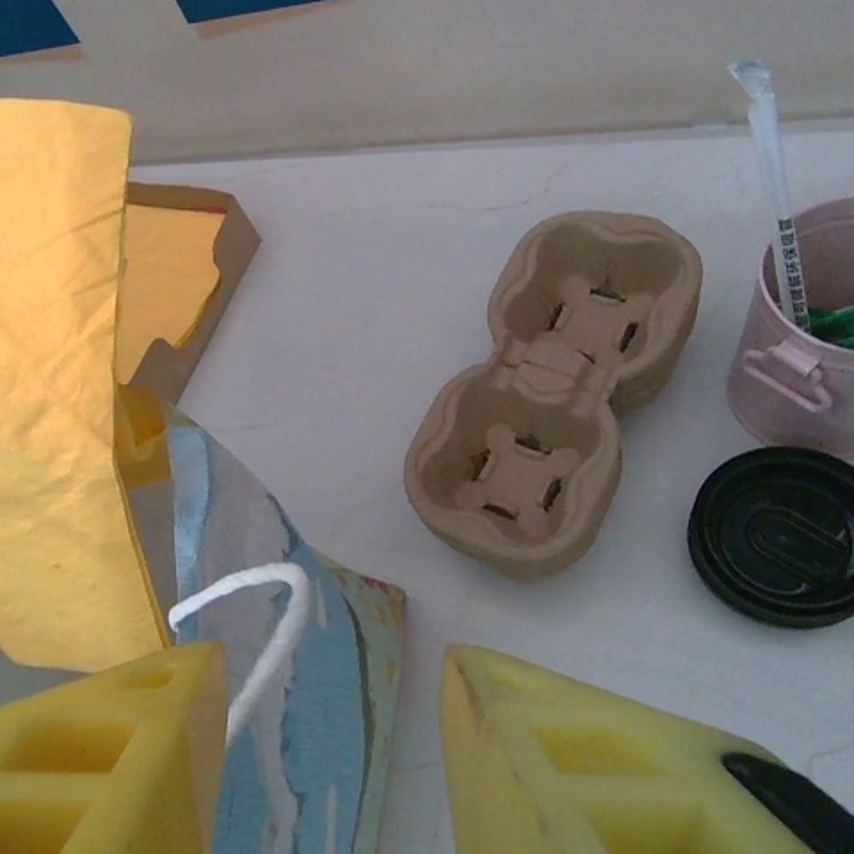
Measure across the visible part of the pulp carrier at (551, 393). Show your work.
Actual size ≈ 21.8 cm
Endpoints: (471, 553), (640, 216)
Apparent size = sqrt((640 - 471)^2 + (553 - 216)^2) = 377 px
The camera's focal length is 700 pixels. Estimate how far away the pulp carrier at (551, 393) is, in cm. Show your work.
Depth = focal length * actual size / apparent size = 700 * 21.8 / 377 = 40.5 cm
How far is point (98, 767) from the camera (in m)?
0.071
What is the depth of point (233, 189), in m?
0.684
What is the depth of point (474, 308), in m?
0.526
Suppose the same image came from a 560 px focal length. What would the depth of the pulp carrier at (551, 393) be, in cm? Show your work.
Depth = focal length * actual size / apparent size = 560 * 21.8 / 377 = 32.4 cm
